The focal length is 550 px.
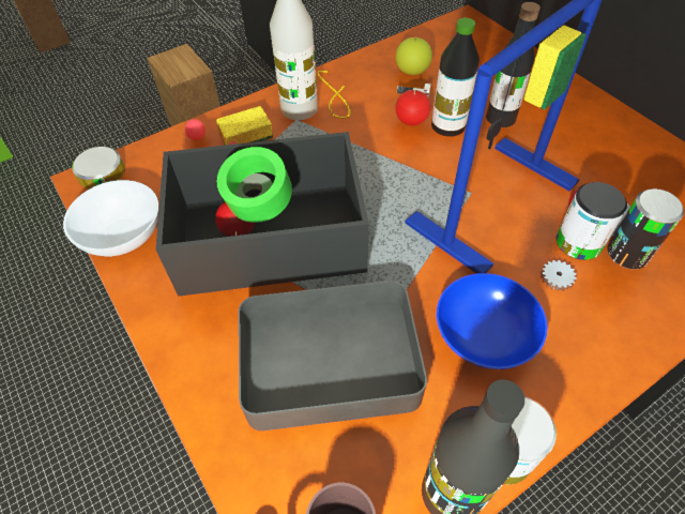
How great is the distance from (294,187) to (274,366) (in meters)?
0.34

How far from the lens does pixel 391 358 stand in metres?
0.78

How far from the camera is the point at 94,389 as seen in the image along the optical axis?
1650 millimetres

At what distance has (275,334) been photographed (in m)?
0.81

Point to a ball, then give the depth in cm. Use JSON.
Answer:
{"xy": [195, 130], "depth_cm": 104.5}

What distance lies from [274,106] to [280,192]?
0.39 meters

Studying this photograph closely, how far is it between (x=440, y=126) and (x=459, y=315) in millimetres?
413

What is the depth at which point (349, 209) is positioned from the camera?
95.4 centimetres

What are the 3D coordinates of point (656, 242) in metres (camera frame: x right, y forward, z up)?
(0.467, 0.814, 0.021)

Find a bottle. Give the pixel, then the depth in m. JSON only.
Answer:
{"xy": [519, 73], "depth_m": 0.982}

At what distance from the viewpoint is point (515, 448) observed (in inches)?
20.03

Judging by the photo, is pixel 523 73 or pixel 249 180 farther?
pixel 523 73

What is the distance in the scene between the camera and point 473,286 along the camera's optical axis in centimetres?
82.9

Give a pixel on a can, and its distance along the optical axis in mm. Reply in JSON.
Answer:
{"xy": [97, 167], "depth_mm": 984}

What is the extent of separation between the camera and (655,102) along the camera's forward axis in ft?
3.48

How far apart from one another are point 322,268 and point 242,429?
265 millimetres

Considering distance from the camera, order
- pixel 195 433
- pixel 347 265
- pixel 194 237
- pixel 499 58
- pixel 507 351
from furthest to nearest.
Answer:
1. pixel 194 237
2. pixel 347 265
3. pixel 507 351
4. pixel 195 433
5. pixel 499 58

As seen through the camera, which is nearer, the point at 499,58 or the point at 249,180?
the point at 499,58

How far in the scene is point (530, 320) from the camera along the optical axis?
0.80 meters

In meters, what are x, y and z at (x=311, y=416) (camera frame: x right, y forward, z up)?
(-0.039, 0.705, -0.205)
